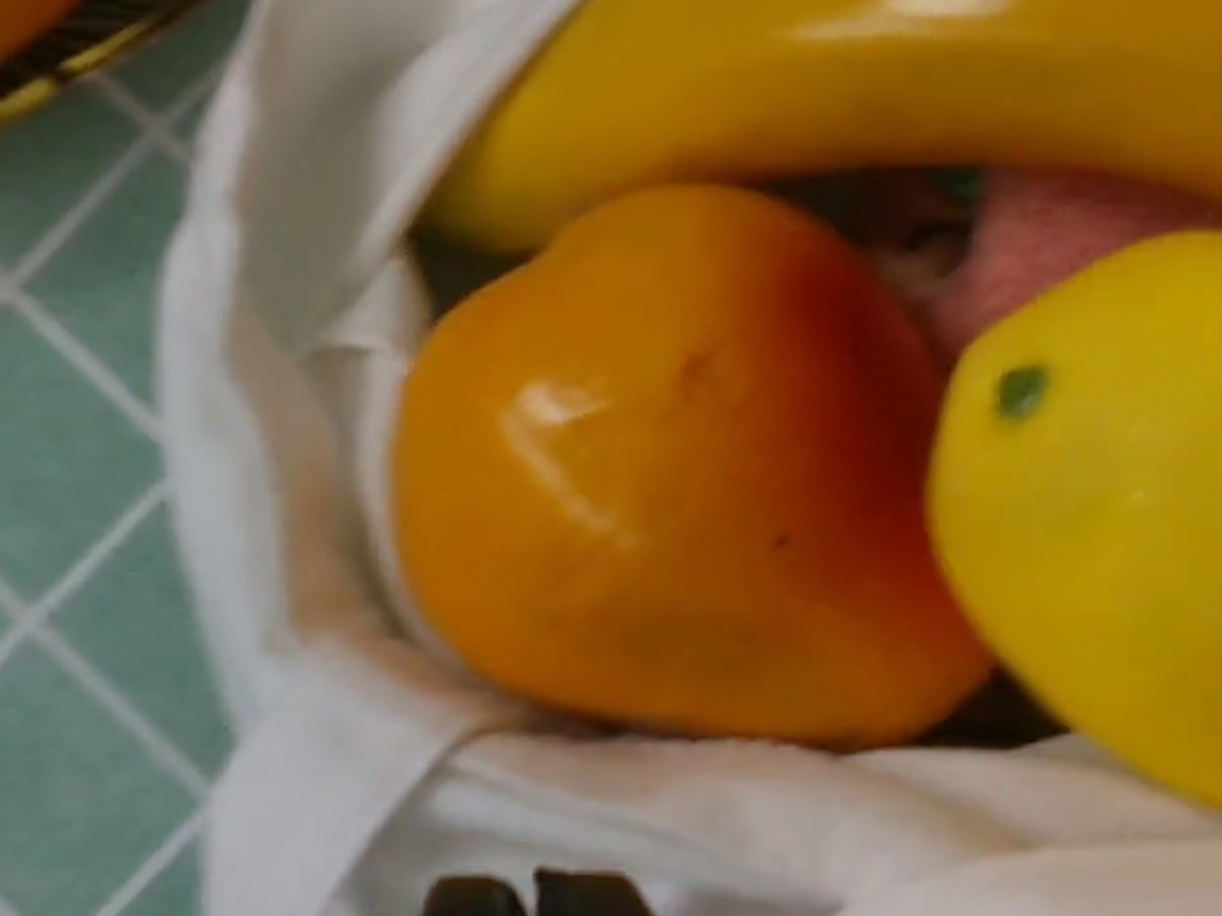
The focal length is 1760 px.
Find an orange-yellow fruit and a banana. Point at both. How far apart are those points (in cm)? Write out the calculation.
Orange-yellow fruit: at (667, 416), depth ~ 23.6 cm
Banana: at (1152, 22), depth ~ 22.8 cm
Gap in the image plane ~ 7.9 cm
Depth gap = 23.6 - 22.8 = 0.8 cm
Total distance = sqrt(gap in the image plane**2 + depth gap**2) = sqrt(7.9**2 + 0.8**2) = 7.9 cm
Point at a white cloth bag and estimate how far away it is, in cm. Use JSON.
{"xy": [936, 909], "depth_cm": 22.6}
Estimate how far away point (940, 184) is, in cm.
26.5
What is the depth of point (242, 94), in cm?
26.6
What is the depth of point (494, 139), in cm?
27.3
